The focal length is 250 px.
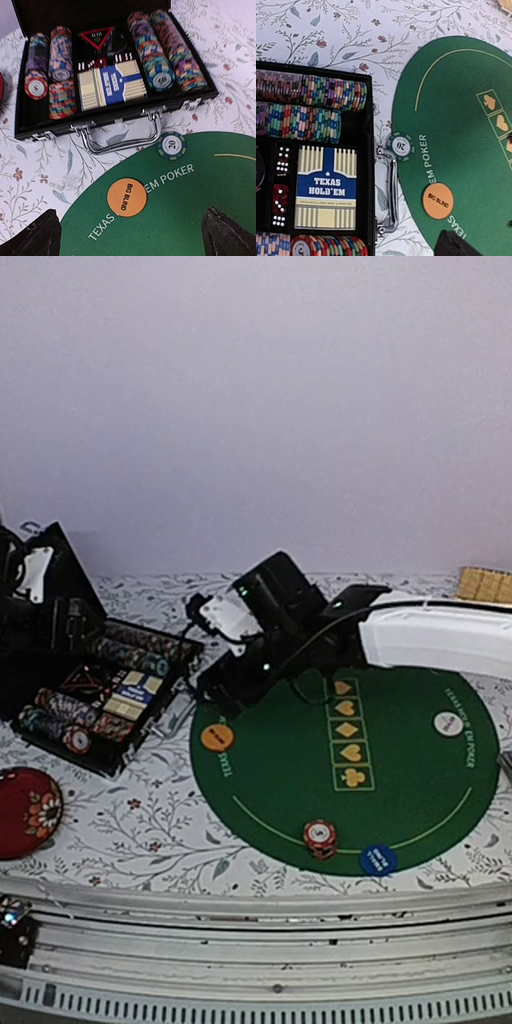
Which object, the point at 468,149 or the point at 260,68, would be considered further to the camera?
the point at 468,149

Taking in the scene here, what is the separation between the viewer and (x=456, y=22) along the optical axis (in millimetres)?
514

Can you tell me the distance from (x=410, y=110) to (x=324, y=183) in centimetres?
17.2

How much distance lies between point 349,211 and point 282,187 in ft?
0.254

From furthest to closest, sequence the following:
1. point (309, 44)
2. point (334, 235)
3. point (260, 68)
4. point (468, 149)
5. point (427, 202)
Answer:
point (468, 149) > point (309, 44) > point (427, 202) > point (260, 68) > point (334, 235)

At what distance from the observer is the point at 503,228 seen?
1.182ft

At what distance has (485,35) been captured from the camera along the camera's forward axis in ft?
1.764

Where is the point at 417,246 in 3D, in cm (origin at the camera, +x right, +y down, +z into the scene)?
(4.6, 15.0, 30.3)

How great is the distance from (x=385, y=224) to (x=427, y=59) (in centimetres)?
27.9

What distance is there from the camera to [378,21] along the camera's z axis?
425 mm

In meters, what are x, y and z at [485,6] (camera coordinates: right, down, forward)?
(0.288, -0.324, 0.607)

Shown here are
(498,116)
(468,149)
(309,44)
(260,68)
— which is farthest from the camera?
(498,116)

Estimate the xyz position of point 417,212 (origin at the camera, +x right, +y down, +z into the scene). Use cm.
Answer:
(4.5, 10.9, 31.7)

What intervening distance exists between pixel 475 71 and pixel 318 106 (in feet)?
1.049

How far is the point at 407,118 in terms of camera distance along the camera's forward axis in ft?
1.196

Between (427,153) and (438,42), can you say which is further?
(438,42)

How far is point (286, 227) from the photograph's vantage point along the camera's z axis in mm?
237

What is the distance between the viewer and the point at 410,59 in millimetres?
411

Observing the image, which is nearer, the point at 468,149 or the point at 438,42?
the point at 468,149

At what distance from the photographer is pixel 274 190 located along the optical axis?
0.249 metres

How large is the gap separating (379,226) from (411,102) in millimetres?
185

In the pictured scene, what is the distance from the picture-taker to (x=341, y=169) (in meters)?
0.275

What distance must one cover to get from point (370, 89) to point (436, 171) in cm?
14.6
